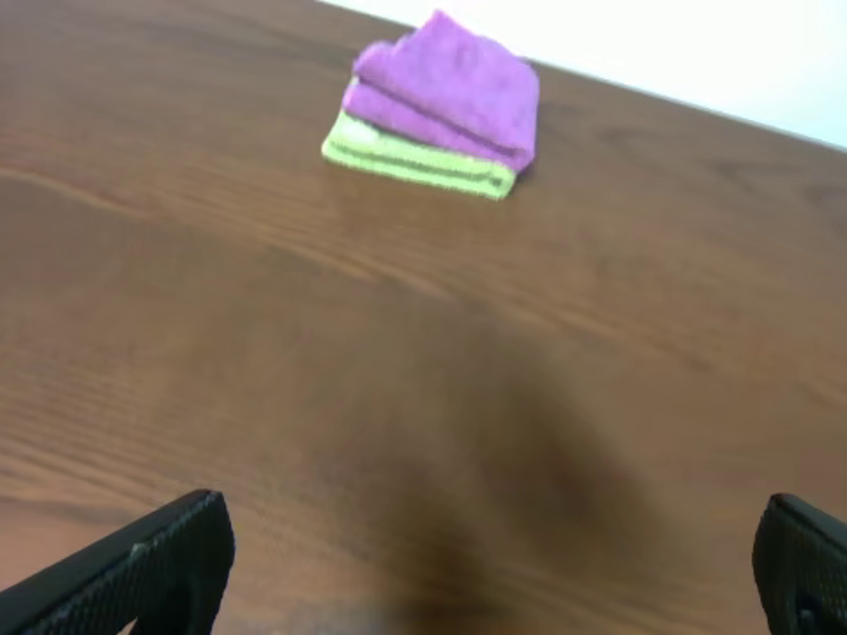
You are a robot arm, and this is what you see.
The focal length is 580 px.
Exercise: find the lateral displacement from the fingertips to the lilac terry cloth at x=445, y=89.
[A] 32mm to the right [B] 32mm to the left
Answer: [B] 32mm to the left
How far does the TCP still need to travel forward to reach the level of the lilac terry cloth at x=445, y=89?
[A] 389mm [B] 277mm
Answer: [A] 389mm
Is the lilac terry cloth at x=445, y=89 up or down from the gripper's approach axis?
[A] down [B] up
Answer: [B] up
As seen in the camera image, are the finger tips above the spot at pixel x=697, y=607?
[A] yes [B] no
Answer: [A] yes
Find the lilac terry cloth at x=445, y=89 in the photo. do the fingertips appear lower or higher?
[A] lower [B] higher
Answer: [A] lower
